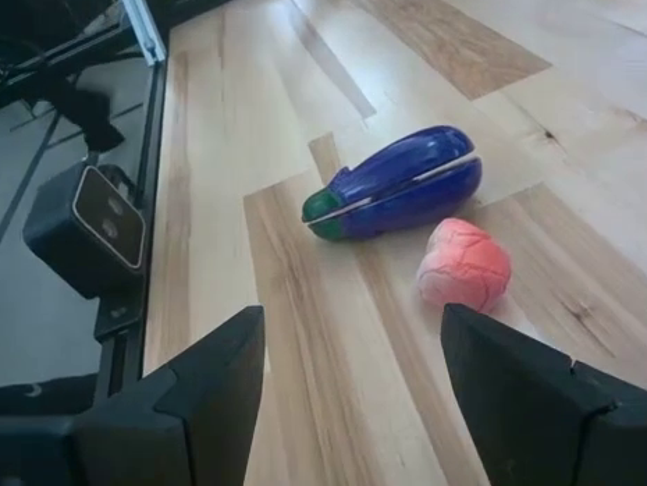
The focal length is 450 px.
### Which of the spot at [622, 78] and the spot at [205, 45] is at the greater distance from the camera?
the spot at [205, 45]

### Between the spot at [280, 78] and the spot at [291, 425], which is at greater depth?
the spot at [280, 78]

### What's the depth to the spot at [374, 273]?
about 17.8cm

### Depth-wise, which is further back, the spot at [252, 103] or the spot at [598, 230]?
the spot at [252, 103]

